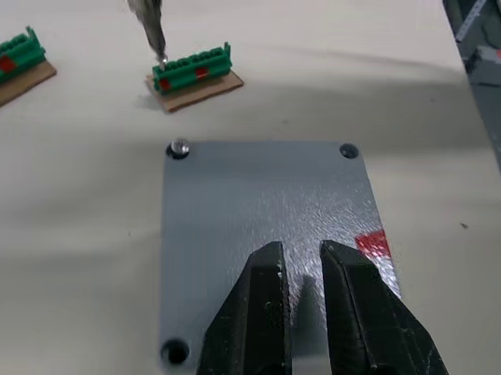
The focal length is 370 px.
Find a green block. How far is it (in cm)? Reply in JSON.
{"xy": [185, 72], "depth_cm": 20.6}
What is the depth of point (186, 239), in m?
0.11
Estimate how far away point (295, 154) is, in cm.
13.3
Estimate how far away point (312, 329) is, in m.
0.10
